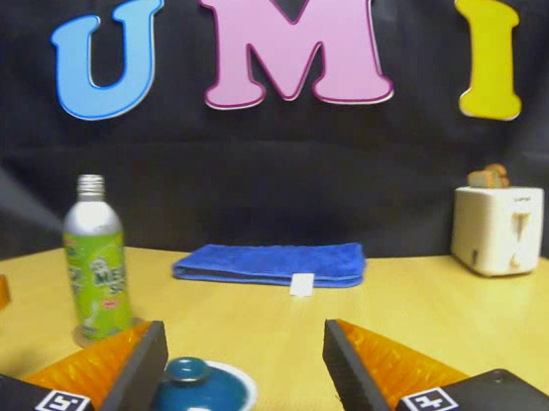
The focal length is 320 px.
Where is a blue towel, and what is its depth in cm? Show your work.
Position in the image: (227, 263)
Endpoints: (173, 264), (365, 264)
Size in pixels = 365 − 173 = 192 px
Physical size ≈ 37.5 cm
Distance from the camera = focal length × physical size / size in pixels = 320 × 37.5 / 192 = 62.5 cm
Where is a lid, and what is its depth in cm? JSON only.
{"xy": [200, 397], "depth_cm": 13.5}
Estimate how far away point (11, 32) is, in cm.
68.1
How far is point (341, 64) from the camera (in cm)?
56.9
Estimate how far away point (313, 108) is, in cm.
61.4
